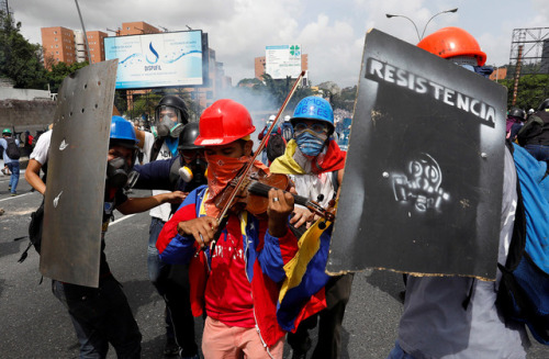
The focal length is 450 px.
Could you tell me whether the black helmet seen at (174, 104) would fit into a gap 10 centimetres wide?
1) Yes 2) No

2

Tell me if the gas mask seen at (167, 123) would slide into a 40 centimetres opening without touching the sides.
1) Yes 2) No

1

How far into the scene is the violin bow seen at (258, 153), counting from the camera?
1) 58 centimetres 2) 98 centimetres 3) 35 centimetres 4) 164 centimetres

4

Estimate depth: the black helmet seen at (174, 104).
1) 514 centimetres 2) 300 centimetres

2

